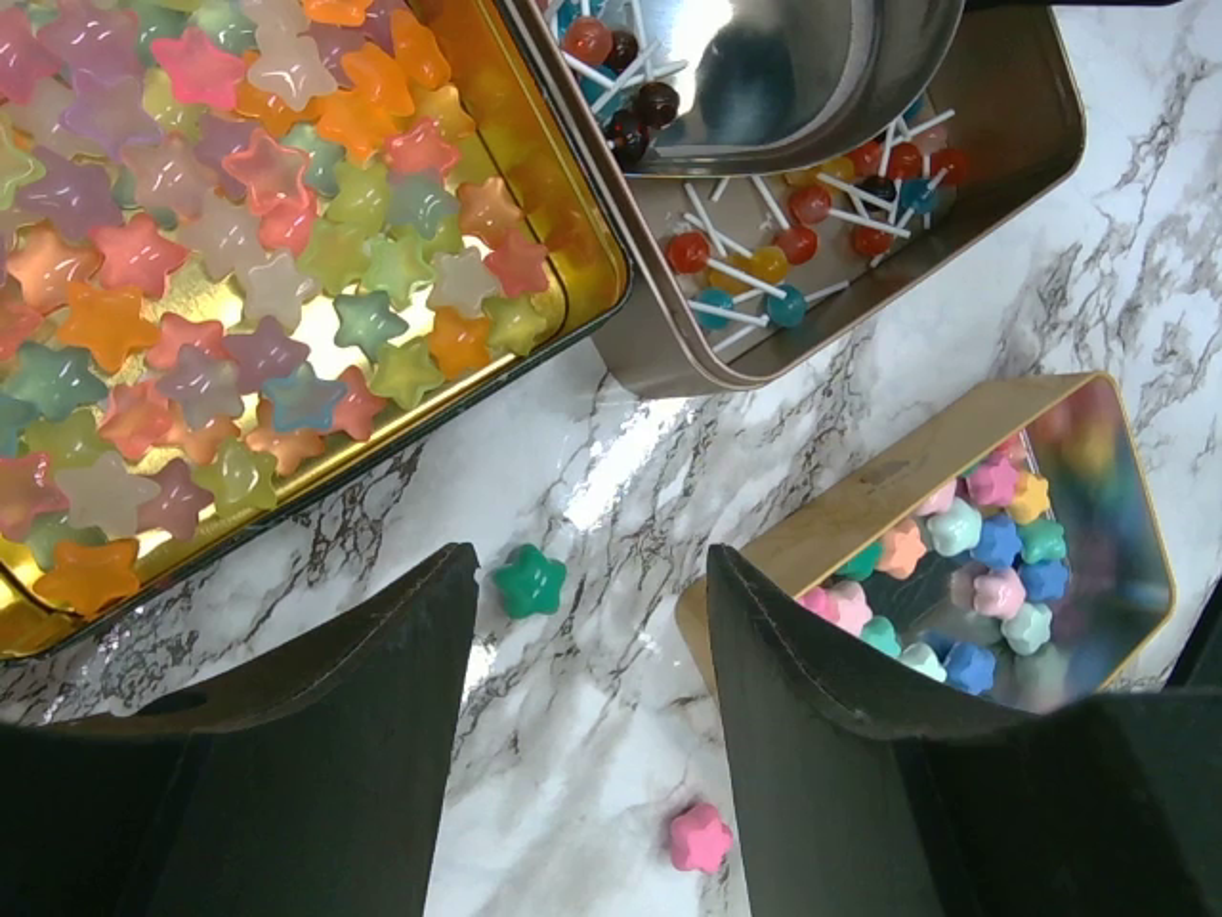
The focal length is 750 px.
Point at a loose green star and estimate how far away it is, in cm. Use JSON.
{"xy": [531, 579], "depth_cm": 23.3}
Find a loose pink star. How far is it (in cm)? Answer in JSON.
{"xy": [701, 833], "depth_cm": 26.0}
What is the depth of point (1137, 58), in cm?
36.4
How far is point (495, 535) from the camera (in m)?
0.239
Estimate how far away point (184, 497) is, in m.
0.192
